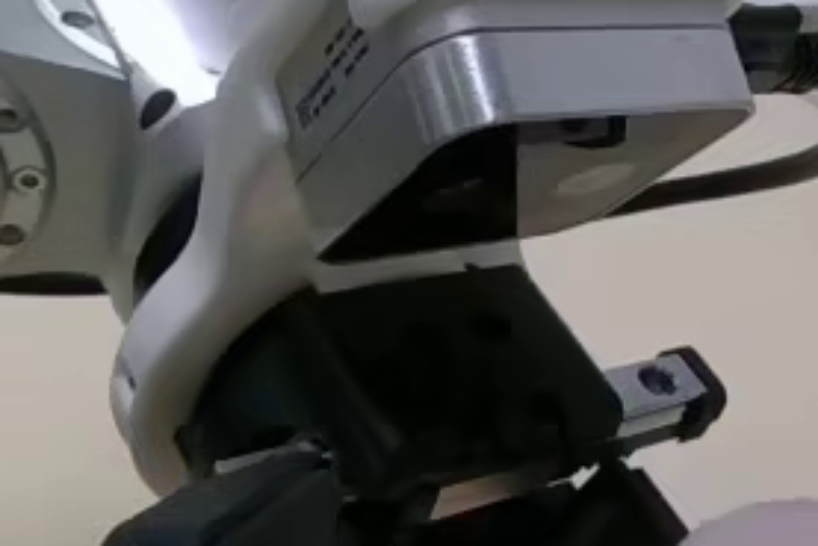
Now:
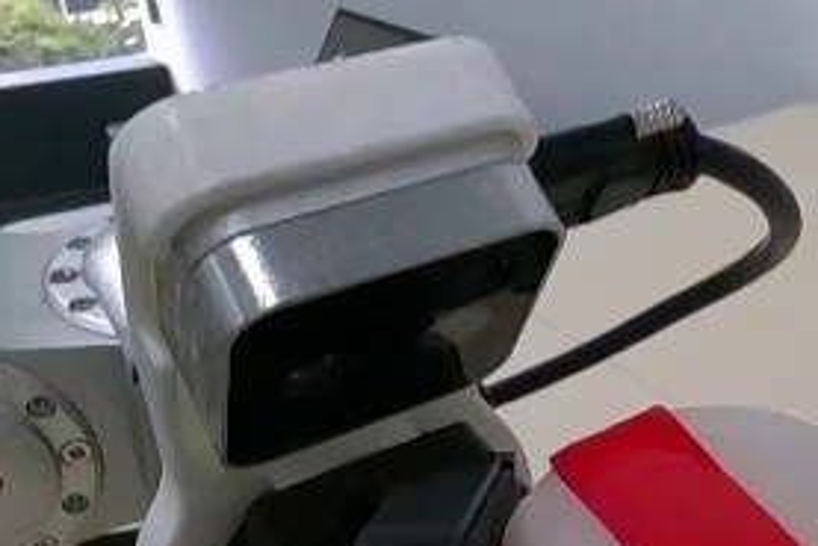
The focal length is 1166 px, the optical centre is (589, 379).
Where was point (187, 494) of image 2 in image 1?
[225, 272]
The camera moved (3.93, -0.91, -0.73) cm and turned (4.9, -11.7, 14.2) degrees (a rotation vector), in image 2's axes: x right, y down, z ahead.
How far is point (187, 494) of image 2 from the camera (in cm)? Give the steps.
Match in image 1: (225, 272)
Lens distortion: small
With the camera's turn undone = (225, 272) rotated by (-4.9, 11.7, -14.2) degrees = (470, 434)
Parallax in x = 470 - 187 = 283 px
Pixels from centre = 470 - 589 = -119 px
Depth = (focal length * move right - pixels from centre * move ahead) / parallax = (1166 * 3.93 - (-119) * (-0.73)) / 283 = (4582.38 - 86.87) / 283 = 4495.51 / 283 = 15.9 cm
